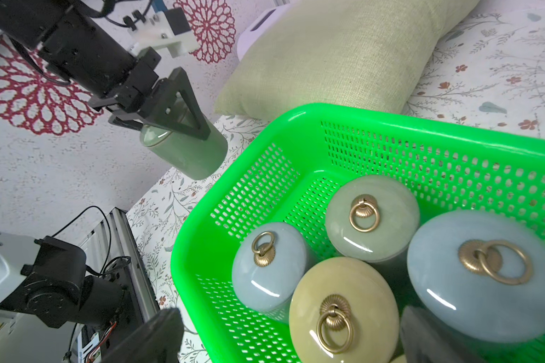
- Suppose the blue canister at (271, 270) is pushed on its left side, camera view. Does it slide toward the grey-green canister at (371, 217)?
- Yes.
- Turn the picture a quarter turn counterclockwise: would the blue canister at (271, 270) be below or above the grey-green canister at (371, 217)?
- Below.
